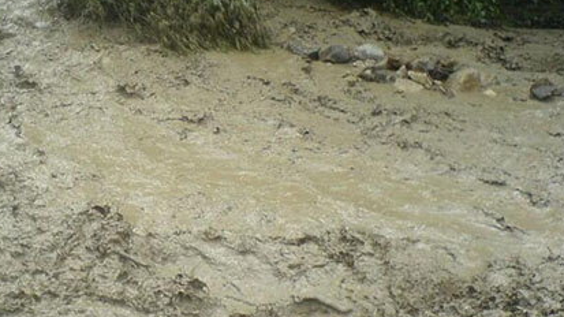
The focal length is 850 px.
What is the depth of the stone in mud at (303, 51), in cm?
934.0
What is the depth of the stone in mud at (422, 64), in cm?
848.4
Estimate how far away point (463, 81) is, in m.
8.05
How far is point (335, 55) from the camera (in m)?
9.05
